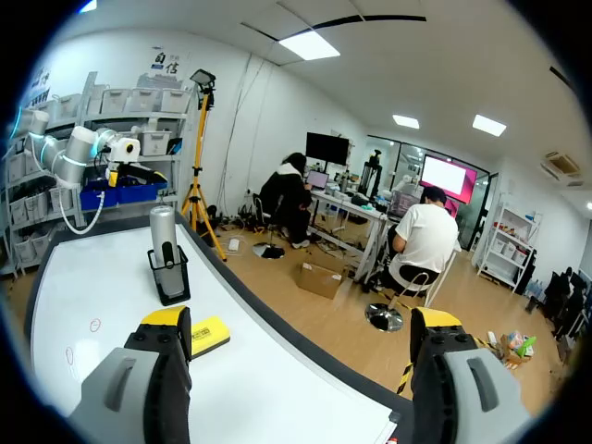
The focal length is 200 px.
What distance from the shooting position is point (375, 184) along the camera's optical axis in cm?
436.7

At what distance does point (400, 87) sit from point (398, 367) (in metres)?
3.601

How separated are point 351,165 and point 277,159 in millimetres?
2774

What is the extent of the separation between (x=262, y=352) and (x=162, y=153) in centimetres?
187.5

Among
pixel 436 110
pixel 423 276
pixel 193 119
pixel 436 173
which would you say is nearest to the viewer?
pixel 423 276

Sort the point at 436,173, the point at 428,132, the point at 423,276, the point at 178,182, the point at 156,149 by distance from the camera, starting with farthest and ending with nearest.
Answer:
the point at 428,132, the point at 178,182, the point at 436,173, the point at 156,149, the point at 423,276

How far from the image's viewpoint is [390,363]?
1.005 metres

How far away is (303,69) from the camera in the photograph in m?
2.520

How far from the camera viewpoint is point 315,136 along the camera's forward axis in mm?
2384

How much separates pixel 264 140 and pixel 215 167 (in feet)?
3.064

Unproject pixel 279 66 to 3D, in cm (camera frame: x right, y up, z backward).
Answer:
(-34.6, 265.0, -241.2)

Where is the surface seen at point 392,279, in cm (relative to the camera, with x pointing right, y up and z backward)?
(65.6, -38.2, -124.8)

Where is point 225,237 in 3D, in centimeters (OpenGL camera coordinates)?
(-94.4, -13.7, -231.3)

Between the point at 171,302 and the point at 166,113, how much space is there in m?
1.814

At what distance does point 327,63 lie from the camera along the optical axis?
2.165 m

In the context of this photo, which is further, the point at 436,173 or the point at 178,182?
the point at 178,182

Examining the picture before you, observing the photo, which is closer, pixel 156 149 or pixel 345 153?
pixel 156 149

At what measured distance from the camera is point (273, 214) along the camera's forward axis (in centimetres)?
189.5

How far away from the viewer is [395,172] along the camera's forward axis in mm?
5126

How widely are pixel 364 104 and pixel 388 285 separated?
394.2cm

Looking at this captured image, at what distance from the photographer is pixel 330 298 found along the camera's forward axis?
1.608 metres

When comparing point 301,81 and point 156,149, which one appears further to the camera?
point 301,81

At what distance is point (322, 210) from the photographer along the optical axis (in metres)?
4.050
